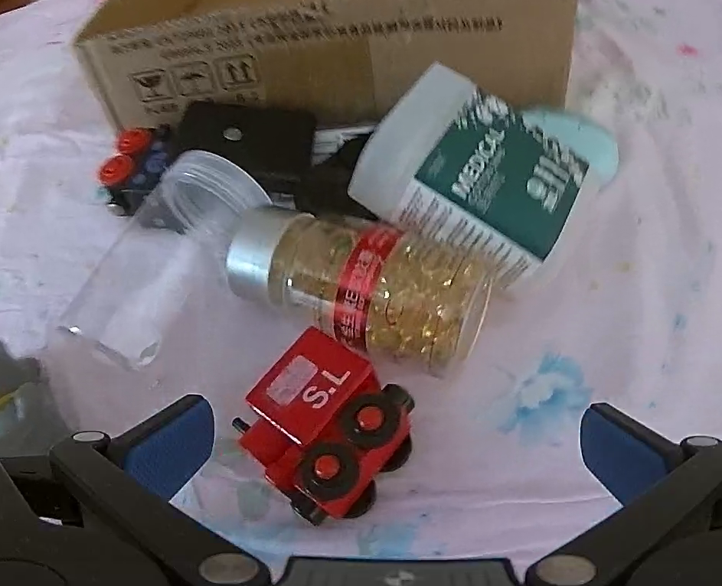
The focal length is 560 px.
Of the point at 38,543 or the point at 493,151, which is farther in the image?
the point at 493,151

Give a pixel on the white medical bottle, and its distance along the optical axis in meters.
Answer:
(480, 177), 0.193 meters

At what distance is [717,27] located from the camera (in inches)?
12.86

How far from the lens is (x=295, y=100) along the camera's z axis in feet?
0.899

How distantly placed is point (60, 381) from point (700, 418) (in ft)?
0.860

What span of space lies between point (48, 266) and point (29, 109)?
16.4cm

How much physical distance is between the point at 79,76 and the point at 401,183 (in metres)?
0.302

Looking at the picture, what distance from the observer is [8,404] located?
0.594 feet

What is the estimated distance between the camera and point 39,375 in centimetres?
21.6

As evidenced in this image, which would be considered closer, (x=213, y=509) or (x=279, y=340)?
(x=213, y=509)

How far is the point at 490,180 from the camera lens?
0.634 ft

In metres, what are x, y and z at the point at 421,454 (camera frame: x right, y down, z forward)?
(0.020, 0.056, 0.192)

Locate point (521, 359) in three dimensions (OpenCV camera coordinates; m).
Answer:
(0.060, 0.025, 0.207)

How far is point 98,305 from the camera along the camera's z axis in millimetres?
189

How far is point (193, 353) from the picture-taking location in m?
0.226

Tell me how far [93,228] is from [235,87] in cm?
10.4

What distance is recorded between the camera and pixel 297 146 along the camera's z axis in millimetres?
258

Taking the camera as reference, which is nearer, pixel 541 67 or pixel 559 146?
pixel 559 146

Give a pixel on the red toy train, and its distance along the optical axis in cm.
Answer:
[327,429], 17.5 cm
